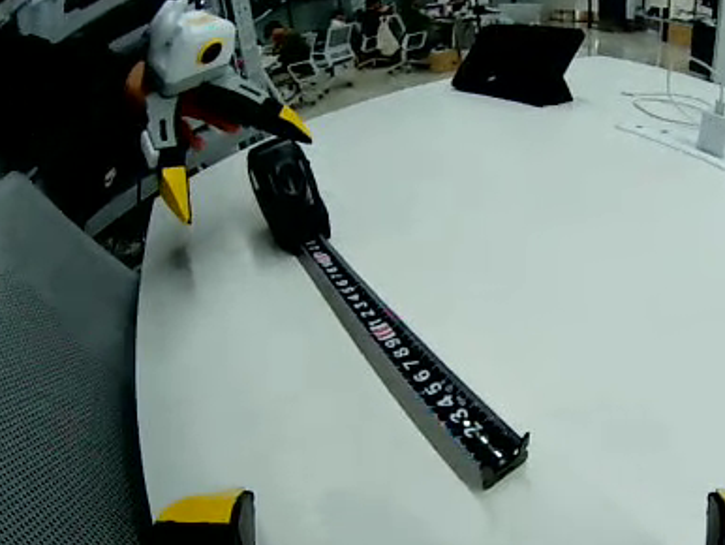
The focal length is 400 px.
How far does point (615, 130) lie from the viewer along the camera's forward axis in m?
0.410

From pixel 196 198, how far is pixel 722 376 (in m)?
0.608

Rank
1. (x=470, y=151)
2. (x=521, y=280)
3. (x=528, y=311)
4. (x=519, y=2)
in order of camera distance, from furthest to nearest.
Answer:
(x=519, y=2)
(x=470, y=151)
(x=521, y=280)
(x=528, y=311)

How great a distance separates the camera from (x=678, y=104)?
486mm

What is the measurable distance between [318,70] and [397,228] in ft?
14.912

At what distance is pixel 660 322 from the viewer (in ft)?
0.588

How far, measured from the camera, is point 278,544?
148 millimetres

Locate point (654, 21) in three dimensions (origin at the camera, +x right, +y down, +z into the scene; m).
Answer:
(3.982, -4.047, 3.939)

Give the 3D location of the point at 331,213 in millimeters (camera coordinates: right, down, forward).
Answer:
(-30, -55, 374)

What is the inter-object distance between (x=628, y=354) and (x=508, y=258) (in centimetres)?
10.9

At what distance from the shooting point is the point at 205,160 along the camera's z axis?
1.075 meters

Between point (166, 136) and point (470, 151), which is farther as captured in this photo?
point (470, 151)

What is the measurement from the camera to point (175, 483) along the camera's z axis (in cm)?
18.7

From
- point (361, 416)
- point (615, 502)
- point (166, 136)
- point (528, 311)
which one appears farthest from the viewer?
point (166, 136)

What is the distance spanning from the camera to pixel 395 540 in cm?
13.8

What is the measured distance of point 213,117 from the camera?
1.197ft

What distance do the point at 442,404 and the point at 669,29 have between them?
664.3 cm

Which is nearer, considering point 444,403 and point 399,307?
point 444,403

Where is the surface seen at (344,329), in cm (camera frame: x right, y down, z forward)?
(-1.1, 3.5, 24.5)

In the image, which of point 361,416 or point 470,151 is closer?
point 361,416

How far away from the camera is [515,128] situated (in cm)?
45.8

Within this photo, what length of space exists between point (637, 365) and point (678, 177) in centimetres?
26.0

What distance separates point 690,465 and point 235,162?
673mm
